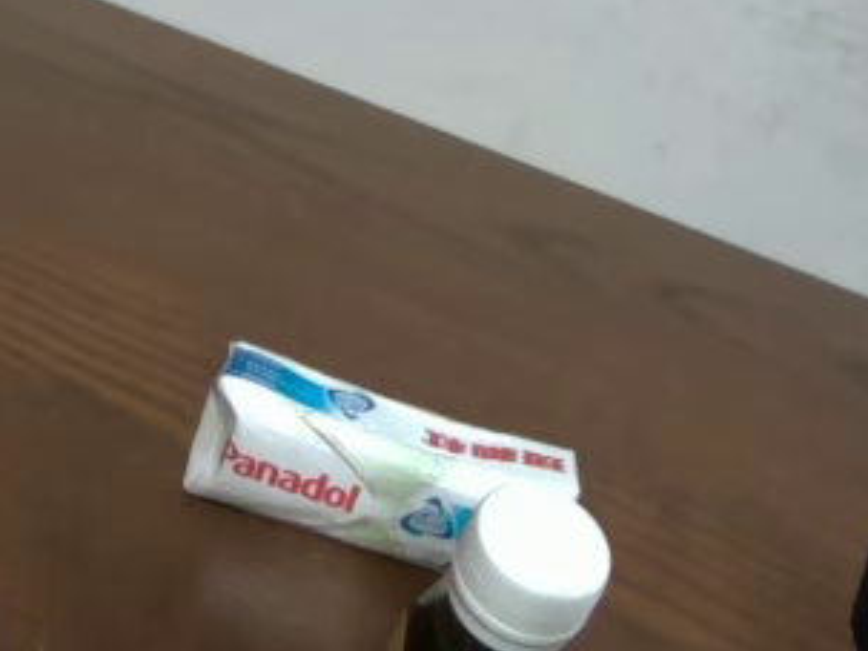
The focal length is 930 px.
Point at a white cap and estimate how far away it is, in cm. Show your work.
Pixel: (531, 569)
Opposite edges: (492, 645), (566, 496)
Size in the image = √((566 - 492)² + (645 - 496)²) = 166 px
Real size ≈ 3.4 cm
Depth = focal length · real size / size in the image = 930 · 3.4 / 166 = 19.0 cm
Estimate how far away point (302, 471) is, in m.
0.300
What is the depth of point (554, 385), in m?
0.429
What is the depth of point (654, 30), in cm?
57.1
